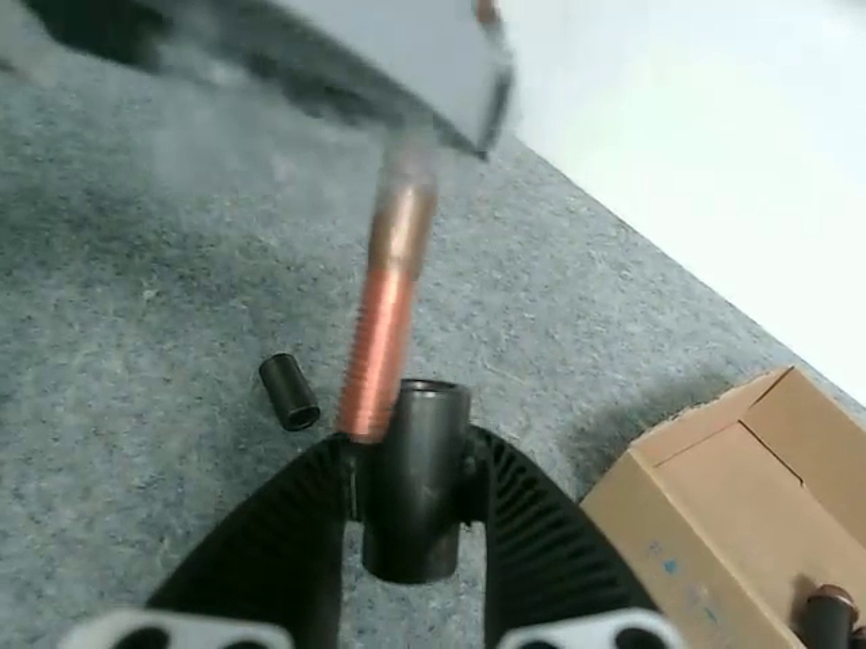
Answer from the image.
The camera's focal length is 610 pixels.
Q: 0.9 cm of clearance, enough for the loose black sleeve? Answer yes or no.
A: No
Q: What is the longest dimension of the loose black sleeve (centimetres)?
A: 3.8 cm
